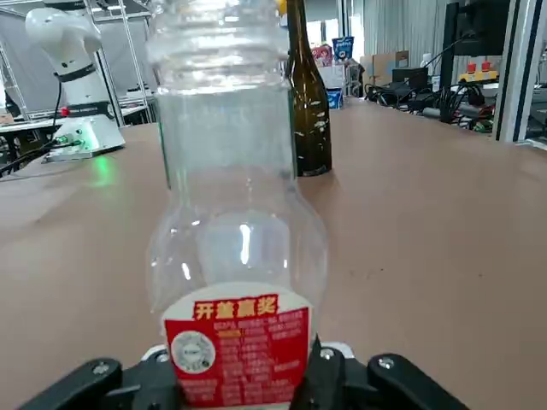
<question>What's the distance to the spot at column 250, row 50 from the camera position? A rough figure will do. Tell me briefly.</question>
<answer>The spot at column 250, row 50 sits about 86 mm away.</answer>
<question>How far does the drink at column 239, row 221 lie from the point of view of this shot? A rough figure will do. Tell me briefly.</question>
<answer>Looks like 91 mm.</answer>
<question>Looking at this photo, is the spot at column 214, row 30 or the spot at column 65, row 127 farther from where the picture was taken? Tell me briefly.</question>
<answer>The spot at column 65, row 127 lies farther out.</answer>
<question>depth from camera for the spot at column 2, row 178
A rough figure will do. Tell me briefly.</question>
<answer>It's about 888 mm away.</answer>
<question>What's the distance from my viewpoint to the spot at column 258, row 153? A rough figure will do. Tell me briefly.</question>
<answer>Looks like 91 mm.</answer>
<question>I'd like the distance from the camera to the spot at column 405, row 172. A rough figure will do. Tell me briefly.</question>
<answer>Somewhere near 546 mm.</answer>
